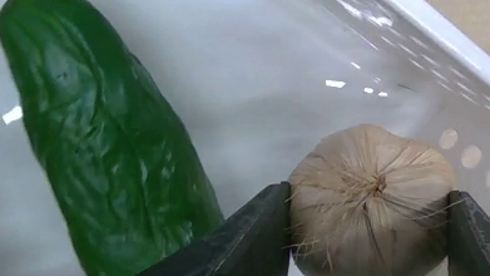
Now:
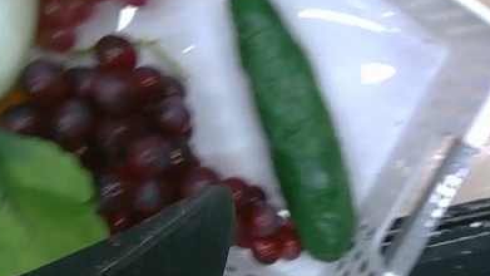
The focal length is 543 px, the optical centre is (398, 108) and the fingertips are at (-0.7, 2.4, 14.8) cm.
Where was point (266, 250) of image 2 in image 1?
out of view
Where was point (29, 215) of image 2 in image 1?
out of view
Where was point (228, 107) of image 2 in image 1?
[22, 206]
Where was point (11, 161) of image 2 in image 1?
out of view
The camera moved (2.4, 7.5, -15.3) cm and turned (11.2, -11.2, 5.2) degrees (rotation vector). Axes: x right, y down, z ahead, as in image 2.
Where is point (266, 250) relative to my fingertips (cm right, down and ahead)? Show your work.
Match in image 1: out of view, so can't triangulate
Depth ≈ 31.8 cm
Right of the camera = (x - centre x) × depth / focal length = (266 - 398) × 31.8 / 543 = -7.7 cm
Down from the camera = (y - centre y) × depth / focal length = (250 - 108) × 31.8 / 543 = 8.3 cm
From the fingertips = (right, down, depth) - fingertips = (-7.7, 8.3, 31.8) - (-0.7, 2.4, 14.8) = (-7.0, 5.9, 17.0) cm
Between the fingers? no
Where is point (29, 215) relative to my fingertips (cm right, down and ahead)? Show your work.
Match in image 1: out of view, so can't triangulate
Depth ≈ 22.9 cm
Right of the camera ≈ -15.8 cm
Down from the camera ≈ 4.5 cm
From the fingertips = (right, down, depth) - fingertips = (-15.8, 4.5, 22.9) - (-0.7, 2.4, 14.8) = (-15.1, 2.1, 8.1) cm
Between the fingers? no
